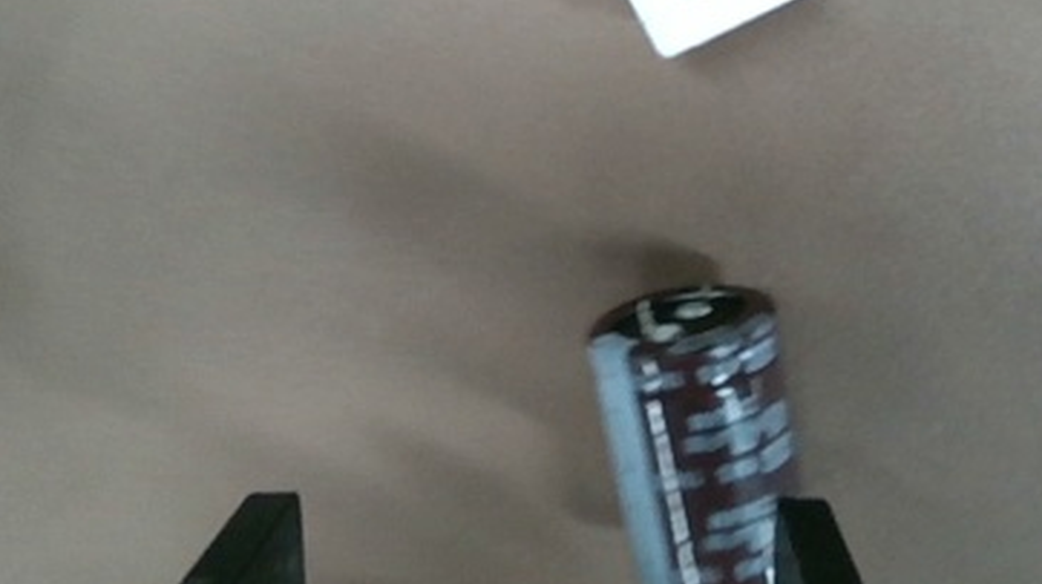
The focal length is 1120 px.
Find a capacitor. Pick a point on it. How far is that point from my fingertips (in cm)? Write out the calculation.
Where the fingertips would meet: pixel (535, 583), depth ≈ 16.4 cm
Capacitor: pixel (683, 358), depth ≈ 17.2 cm
Ahead = object depth − fingertip depth = 17.2 − 16.4 = 0.8 cm
Right of the fingertips ≈ 2.2 cm
Down from the fingertips ≈ -3.2 cm
Straight-line distance = √(ahead² + right² + down²) = √(0.8² + 2.2² + (-3.2)²) = 4.0 cm
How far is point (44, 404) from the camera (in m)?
0.196
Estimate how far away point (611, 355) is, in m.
0.178
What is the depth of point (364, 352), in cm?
19.5
